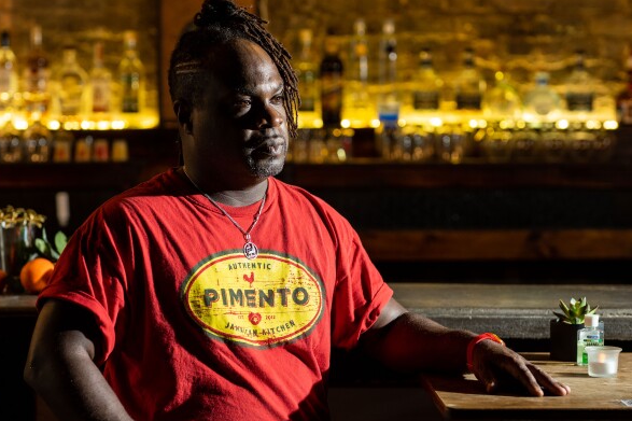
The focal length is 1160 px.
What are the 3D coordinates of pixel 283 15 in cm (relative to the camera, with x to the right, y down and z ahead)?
(-13, -80, 476)

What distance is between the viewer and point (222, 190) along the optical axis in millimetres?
1839

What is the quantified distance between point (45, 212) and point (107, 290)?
2.17 meters

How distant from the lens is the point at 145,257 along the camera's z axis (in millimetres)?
1703

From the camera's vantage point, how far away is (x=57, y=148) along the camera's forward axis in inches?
174

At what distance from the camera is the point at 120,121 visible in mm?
4730

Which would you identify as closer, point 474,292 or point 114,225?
point 114,225

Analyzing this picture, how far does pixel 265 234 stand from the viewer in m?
1.82

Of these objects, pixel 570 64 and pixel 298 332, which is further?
pixel 570 64

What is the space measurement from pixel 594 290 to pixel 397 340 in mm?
875

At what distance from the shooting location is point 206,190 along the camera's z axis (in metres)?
1.84

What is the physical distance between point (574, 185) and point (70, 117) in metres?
2.02

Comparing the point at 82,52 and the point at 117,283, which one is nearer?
the point at 117,283

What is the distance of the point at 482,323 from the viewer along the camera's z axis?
217 cm

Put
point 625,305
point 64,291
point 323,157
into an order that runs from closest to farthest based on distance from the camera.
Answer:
point 64,291, point 625,305, point 323,157

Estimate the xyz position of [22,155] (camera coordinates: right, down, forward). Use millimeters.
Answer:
(-1116, -209, 4352)

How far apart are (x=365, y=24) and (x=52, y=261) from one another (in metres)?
2.58

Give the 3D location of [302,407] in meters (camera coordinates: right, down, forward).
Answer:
(-0.02, 0.30, 1.77)

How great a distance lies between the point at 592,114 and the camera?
4.78m

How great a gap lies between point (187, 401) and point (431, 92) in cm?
320

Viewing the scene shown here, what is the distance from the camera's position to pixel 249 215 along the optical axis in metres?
1.83

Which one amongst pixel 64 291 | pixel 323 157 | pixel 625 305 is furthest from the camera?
pixel 323 157

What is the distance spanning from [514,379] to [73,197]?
232 cm
